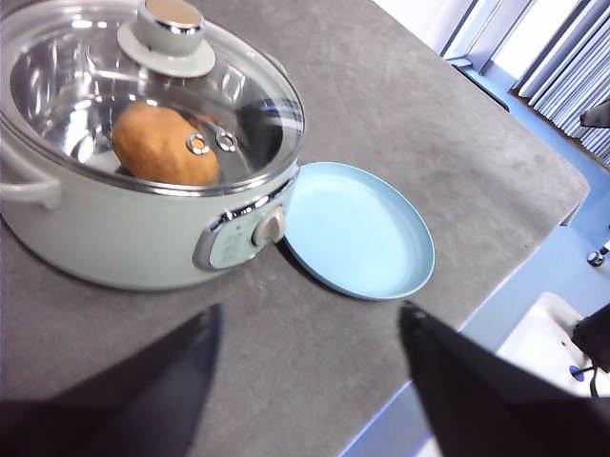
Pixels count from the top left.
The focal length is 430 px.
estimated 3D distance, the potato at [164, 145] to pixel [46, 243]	11.6 centimetres
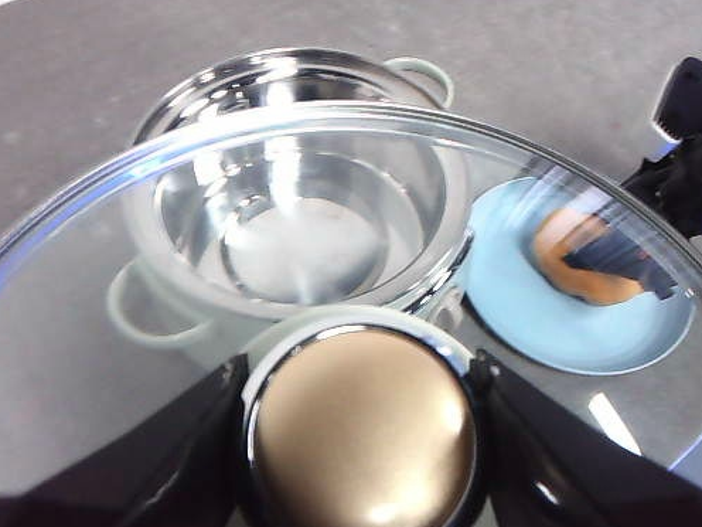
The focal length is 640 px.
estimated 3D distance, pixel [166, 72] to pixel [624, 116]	47.9 centimetres
